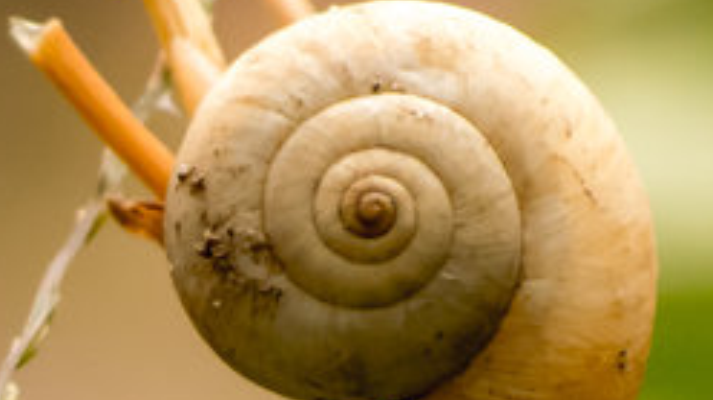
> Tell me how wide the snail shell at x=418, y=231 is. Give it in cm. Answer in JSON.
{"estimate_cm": 1.5}
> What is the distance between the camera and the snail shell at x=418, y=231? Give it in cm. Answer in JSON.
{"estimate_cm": 6.3}
